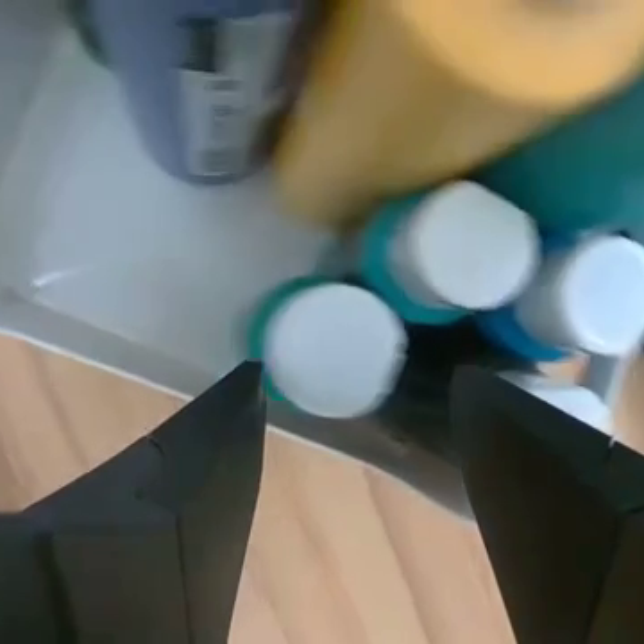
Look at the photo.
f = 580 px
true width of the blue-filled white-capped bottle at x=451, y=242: 3 centimeters
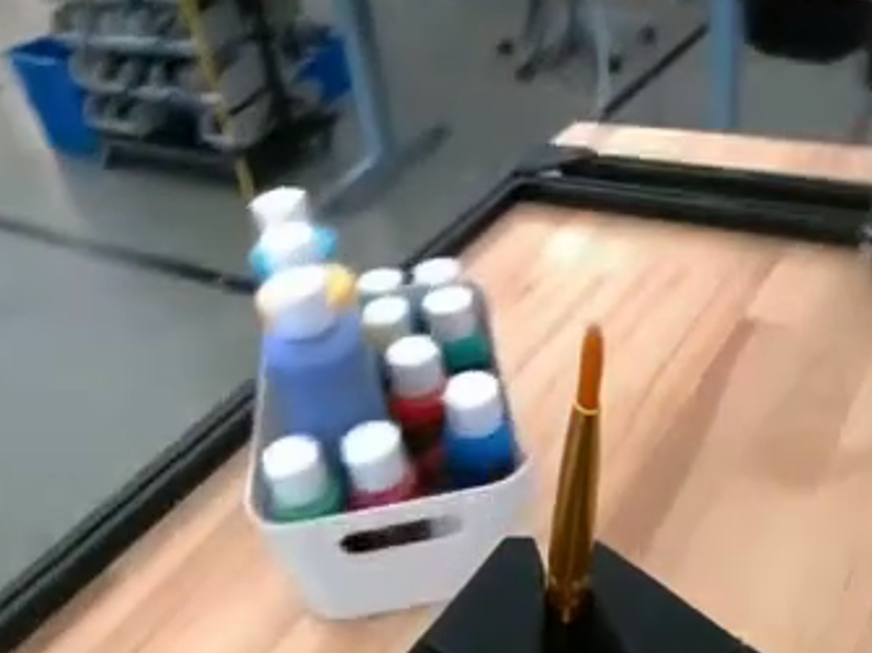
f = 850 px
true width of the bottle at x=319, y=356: 5 centimeters
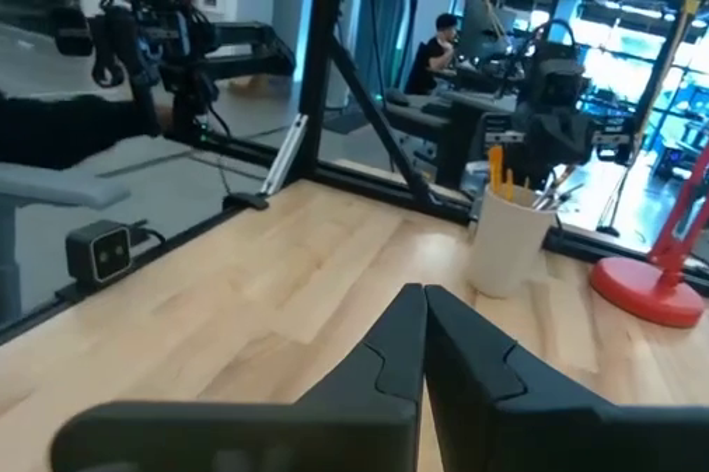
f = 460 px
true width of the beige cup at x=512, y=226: 7 centimeters
